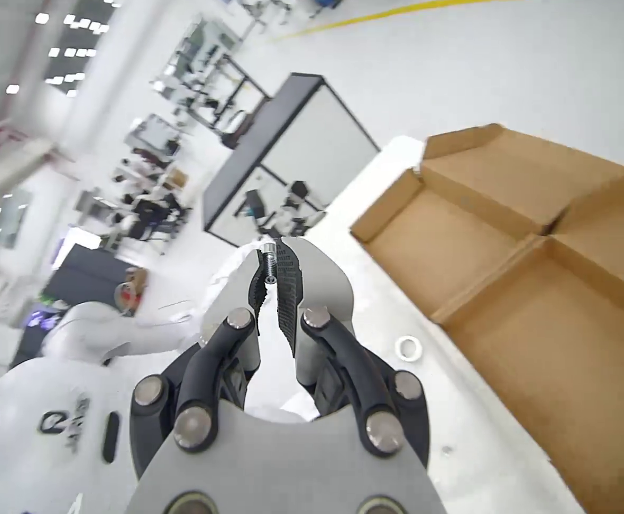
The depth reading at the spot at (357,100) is 2.5 m.
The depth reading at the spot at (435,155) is 0.6 m.
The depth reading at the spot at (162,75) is 4.0 m.
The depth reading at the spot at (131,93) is 4.3 m.
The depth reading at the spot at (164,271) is 4.3 m.
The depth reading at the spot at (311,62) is 3.8 m.
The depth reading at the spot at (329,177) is 1.1 m.
